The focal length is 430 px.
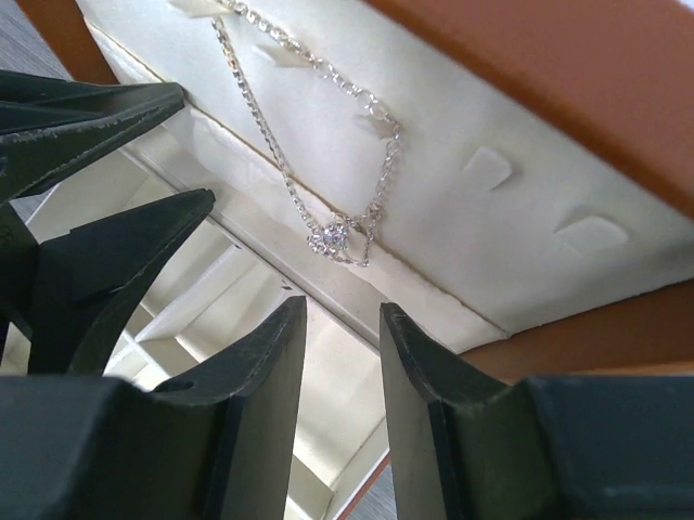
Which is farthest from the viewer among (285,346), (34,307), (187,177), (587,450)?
(187,177)

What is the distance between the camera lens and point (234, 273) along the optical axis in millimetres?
250

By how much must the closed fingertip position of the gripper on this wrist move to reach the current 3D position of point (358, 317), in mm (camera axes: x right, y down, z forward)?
(8, 10, 58)

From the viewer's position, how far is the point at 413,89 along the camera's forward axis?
0.100 m

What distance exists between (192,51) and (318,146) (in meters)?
0.056

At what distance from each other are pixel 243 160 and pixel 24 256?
98 millimetres

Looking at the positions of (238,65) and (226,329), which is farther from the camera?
(226,329)

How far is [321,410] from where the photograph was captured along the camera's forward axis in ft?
0.862

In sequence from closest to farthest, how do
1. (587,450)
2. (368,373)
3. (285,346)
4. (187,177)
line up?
1. (587,450)
2. (285,346)
3. (187,177)
4. (368,373)

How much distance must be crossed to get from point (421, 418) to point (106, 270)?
15.4 centimetres

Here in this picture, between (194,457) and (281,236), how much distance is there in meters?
0.162

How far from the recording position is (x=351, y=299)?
20.6cm

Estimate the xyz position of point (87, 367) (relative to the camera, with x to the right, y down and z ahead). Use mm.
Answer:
(-95, 40, 154)

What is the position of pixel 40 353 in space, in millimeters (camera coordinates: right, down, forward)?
(-107, 33, 146)

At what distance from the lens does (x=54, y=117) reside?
140 millimetres

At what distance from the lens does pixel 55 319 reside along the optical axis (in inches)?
6.14

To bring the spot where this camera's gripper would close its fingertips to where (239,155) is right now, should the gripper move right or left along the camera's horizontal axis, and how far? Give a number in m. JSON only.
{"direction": "left", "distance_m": 0.045}

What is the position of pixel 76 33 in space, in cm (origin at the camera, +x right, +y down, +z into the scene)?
(-11.6, -9.6, 17.9)

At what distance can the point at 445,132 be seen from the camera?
0.341ft

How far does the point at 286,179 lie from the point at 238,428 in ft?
0.425

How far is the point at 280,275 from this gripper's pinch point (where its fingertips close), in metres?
0.073

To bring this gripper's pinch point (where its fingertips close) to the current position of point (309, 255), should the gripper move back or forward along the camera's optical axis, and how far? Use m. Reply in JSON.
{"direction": "forward", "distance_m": 0.057}

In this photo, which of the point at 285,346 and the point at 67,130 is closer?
the point at 285,346

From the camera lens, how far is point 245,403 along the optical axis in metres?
0.064

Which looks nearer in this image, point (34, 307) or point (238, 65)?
point (238, 65)

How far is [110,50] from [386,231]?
0.477ft

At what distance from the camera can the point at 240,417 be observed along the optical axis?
0.062 m
